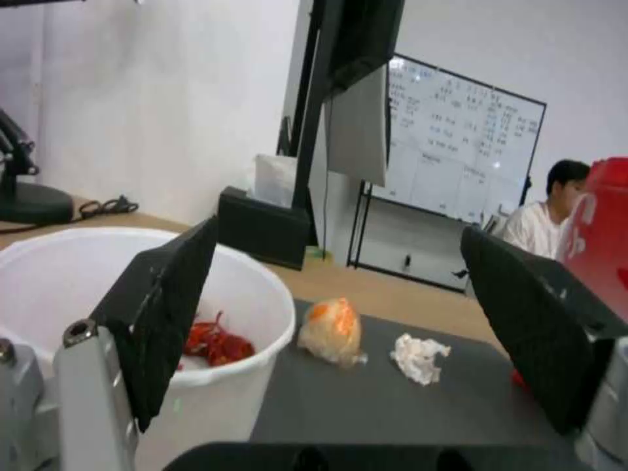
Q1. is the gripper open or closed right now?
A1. it's open, with the two black fingers spread wide apart.

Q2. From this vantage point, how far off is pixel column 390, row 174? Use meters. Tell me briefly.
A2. 3.01 m, roughly.

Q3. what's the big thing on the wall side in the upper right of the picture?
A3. it's a whiteboard with writing on it.

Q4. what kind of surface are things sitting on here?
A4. they're on a light wooden table with a dark grey mat on it.

